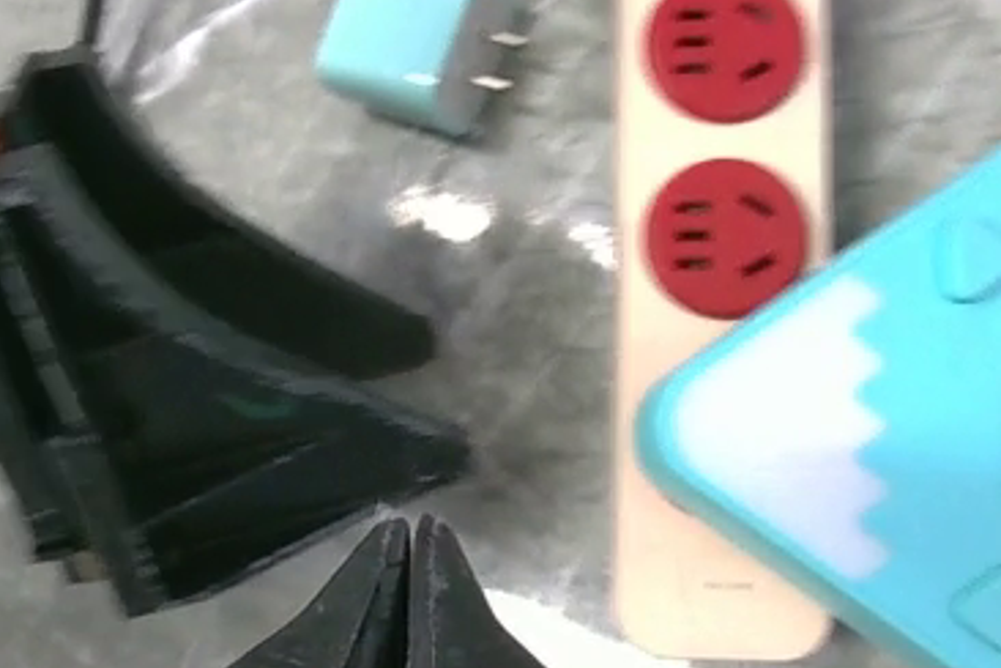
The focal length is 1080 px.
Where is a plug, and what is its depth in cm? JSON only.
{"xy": [417, 39], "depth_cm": 29.2}
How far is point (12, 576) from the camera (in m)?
0.39
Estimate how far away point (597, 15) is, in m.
0.30
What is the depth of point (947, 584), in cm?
20.2
